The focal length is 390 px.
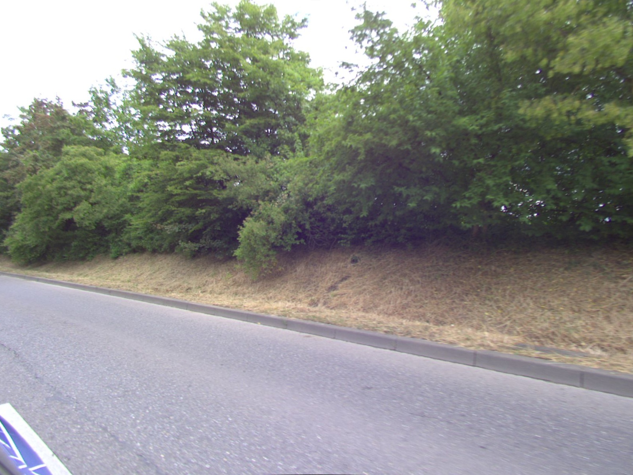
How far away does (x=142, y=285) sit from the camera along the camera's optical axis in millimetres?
12281

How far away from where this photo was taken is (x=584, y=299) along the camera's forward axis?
18.7 feet

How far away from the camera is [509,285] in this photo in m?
6.52

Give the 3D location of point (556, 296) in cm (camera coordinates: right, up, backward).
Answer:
(362, -86, -593)

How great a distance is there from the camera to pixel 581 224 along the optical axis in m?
7.51

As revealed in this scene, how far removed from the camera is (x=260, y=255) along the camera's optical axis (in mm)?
9595

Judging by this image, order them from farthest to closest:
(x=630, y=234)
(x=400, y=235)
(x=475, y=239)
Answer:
1. (x=400, y=235)
2. (x=475, y=239)
3. (x=630, y=234)

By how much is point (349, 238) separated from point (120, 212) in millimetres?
11660

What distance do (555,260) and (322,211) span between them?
4.88m

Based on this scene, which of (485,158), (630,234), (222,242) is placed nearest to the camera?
(485,158)

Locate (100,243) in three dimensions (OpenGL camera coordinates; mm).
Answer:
(-10393, -288, -19054)

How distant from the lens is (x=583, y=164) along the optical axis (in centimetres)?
651

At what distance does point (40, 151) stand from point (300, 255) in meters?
23.8

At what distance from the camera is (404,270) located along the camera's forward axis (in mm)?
8115

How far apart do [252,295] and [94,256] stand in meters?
13.4

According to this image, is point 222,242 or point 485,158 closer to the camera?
point 485,158

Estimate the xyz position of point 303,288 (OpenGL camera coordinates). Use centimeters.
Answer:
(-29, -111, -892)

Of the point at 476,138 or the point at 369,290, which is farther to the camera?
the point at 369,290

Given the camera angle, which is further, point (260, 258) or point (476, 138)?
point (260, 258)

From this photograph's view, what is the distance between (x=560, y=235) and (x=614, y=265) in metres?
1.15

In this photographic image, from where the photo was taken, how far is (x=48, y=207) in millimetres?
17649

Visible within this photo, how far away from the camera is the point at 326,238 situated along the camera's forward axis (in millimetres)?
10100

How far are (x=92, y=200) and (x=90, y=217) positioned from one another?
4.23ft
